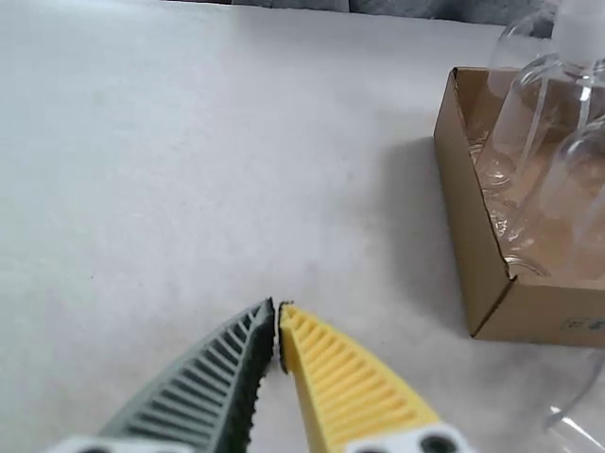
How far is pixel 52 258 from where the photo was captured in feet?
0.773

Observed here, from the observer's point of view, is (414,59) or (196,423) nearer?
(196,423)

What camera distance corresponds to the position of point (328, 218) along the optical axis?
246 mm

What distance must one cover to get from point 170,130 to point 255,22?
0.170m

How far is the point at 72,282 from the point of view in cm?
22.5

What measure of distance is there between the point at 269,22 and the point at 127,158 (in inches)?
8.18

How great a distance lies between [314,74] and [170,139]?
128 mm

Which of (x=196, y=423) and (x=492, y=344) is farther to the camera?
(x=492, y=344)

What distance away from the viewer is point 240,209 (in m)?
0.253

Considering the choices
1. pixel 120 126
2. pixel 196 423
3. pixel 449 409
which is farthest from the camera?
pixel 120 126

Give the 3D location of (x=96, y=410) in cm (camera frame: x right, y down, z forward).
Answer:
(-8.9, 7.8, 18.5)

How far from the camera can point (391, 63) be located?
1.149 feet

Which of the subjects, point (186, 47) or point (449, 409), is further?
point (186, 47)

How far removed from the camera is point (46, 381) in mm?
194

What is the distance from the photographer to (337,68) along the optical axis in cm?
34.8

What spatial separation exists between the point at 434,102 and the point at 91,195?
0.802ft

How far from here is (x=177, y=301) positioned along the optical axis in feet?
0.707

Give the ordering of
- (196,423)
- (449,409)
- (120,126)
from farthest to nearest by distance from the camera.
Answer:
(120,126) > (449,409) > (196,423)

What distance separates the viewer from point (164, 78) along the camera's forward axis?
342mm

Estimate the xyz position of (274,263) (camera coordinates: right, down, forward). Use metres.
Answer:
(-0.016, 0.018, 0.229)

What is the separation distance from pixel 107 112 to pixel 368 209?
0.209 metres

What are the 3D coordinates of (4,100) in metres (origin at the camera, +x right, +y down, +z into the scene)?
(-0.234, -0.101, 0.333)

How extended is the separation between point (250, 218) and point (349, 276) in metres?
0.069
